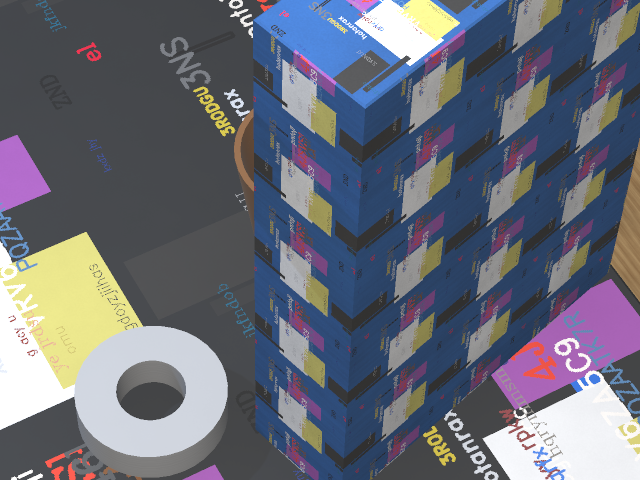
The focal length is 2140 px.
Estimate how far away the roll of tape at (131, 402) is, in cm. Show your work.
Actual size: about 6.9 cm
Edge pixels: (75, 402), (227, 402)
Size in pixels = 227 - 75 = 152 px
Distance = focal length * actual size / size in pixels = 2140 * 6.9 / 152 = 97.1 cm
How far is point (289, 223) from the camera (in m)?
0.83
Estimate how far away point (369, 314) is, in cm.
85.0
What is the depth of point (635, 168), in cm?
202.0
